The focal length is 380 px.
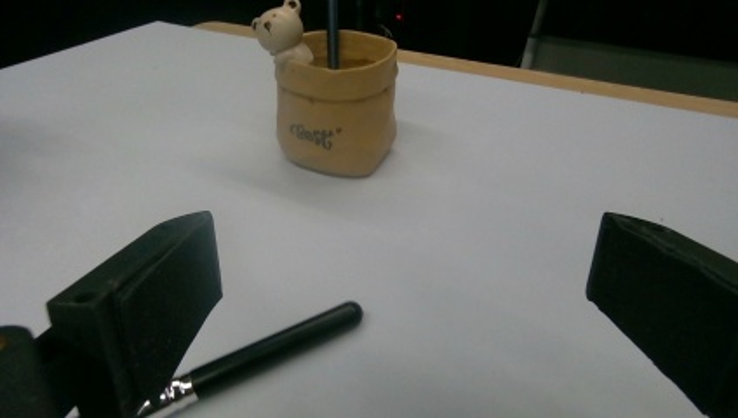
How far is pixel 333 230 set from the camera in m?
0.22

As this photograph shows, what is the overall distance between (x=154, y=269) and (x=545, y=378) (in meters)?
0.15

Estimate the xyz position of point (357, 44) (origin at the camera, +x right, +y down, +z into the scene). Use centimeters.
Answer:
(-0.7, -11.3, 26.1)

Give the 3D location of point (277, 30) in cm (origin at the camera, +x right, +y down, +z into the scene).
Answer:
(-5.1, -10.0, 21.1)

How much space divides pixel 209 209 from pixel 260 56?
284 mm

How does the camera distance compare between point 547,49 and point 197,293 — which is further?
point 547,49

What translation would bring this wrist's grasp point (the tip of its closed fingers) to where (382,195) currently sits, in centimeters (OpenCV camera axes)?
(0.0, -1.5, 13.4)

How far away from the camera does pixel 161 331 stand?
66 millimetres

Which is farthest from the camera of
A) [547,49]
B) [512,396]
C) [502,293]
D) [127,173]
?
[547,49]

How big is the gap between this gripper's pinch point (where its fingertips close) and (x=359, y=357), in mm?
78

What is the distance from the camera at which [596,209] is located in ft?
0.76

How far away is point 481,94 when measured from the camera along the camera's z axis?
36.2 centimetres

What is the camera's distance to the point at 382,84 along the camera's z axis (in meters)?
0.23

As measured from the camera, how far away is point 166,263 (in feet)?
0.22

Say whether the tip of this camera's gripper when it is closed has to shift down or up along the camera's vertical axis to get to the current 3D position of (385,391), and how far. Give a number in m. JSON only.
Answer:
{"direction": "down", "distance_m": 0.067}

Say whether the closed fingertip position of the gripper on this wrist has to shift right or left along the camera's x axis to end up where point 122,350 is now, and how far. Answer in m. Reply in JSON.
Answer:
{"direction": "left", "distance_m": 0.047}

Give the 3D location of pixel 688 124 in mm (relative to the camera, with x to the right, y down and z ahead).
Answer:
(264, -69, 309)

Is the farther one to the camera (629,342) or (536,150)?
(536,150)

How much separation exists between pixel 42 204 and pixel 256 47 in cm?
31.2

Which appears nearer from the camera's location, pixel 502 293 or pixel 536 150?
pixel 502 293

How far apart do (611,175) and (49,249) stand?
0.36 metres

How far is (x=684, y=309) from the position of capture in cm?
6.3

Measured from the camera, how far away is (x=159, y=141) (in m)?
0.31

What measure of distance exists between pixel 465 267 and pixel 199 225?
0.494 feet

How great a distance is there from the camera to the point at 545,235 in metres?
0.21

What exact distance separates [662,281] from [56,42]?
137.7 cm

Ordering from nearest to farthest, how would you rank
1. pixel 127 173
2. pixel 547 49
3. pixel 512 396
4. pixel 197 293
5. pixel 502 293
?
pixel 197 293 < pixel 512 396 < pixel 502 293 < pixel 127 173 < pixel 547 49
